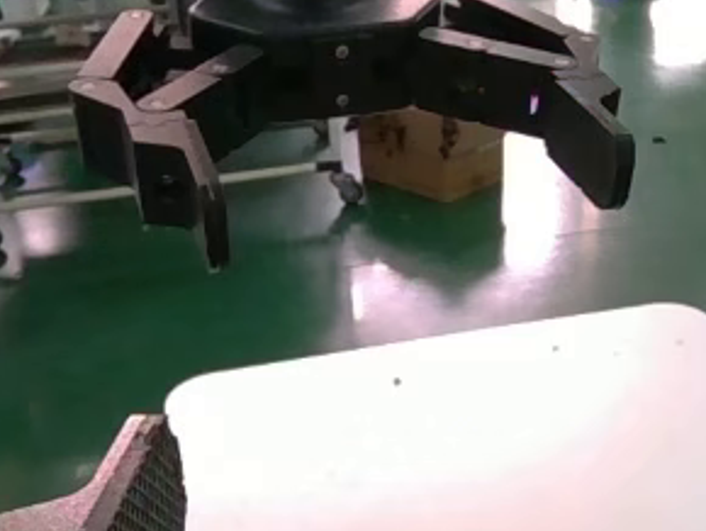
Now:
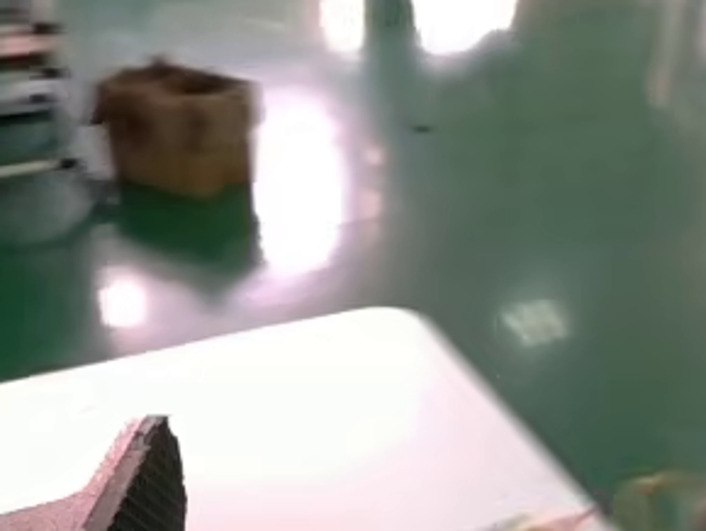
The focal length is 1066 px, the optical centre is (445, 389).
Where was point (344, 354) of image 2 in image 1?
[633, 342]
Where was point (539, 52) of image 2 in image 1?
out of view
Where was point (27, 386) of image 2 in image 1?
[355, 355]
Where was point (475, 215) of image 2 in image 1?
out of view
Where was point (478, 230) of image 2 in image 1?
out of view
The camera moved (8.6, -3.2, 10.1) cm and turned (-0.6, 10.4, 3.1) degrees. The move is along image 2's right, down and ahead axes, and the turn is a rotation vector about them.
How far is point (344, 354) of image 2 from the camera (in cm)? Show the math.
Same point in image 1: (633, 342)
Lens distortion: small
Corrected for the turn = (633, 342) rotated by (0.6, -10.4, -3.1) degrees = (435, 327)
Shift in x = 435 - 344 = 91 px
Pixels from centre = 435 - 445 = -10 px
Depth = (focal length * move right - pixels from centre * move ahead) / shift = (1066 * 8.6 - (-10) * 10.1) / 91 = (9167.6 - (-101)) / 91 = 9268.6 / 91 = 101.9 cm
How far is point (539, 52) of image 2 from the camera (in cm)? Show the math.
Same point in image 1: out of view, so can't triangulate
Depth ≈ 404.8 cm
